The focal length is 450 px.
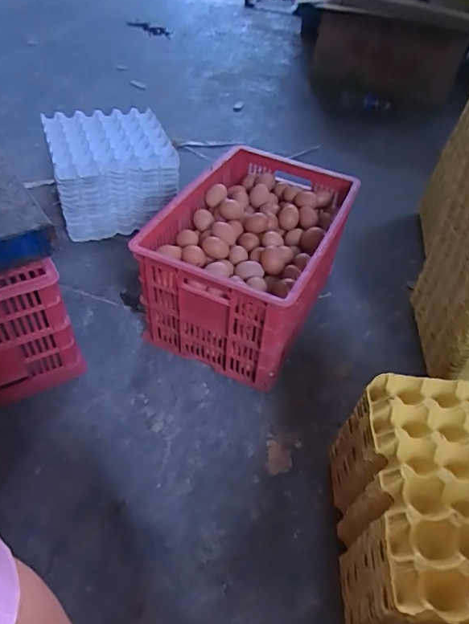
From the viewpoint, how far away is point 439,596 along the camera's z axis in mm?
491

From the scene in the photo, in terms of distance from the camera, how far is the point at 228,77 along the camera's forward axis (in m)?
1.95

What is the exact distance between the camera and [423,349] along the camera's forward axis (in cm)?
97.9

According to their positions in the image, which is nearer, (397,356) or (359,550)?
(359,550)

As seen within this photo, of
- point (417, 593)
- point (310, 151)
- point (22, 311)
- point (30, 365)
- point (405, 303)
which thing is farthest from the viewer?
point (310, 151)

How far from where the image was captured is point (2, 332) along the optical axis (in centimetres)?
76.6

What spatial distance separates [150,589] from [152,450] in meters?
0.22

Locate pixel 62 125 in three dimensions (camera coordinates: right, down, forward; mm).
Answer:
(-465, -504, 1232)

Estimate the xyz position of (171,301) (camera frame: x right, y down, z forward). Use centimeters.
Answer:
(-12.1, -2.0, 87.7)

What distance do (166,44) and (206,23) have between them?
1.130 feet

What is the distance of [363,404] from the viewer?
26.52 inches

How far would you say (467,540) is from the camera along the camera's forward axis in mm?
525

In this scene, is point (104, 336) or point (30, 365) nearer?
point (30, 365)

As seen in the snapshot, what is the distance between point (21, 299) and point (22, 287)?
0.02m

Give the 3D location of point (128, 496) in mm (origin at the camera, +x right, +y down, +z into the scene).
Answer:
(-178, 311, 760)

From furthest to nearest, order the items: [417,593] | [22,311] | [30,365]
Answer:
[30,365], [22,311], [417,593]

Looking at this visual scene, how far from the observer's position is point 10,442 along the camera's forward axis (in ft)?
2.63

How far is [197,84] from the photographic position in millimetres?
1758

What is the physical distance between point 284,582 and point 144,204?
0.92m

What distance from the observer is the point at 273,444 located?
838mm

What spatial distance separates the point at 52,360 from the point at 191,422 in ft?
0.96

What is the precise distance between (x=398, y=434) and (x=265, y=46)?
2113mm

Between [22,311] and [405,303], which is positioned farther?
[405,303]
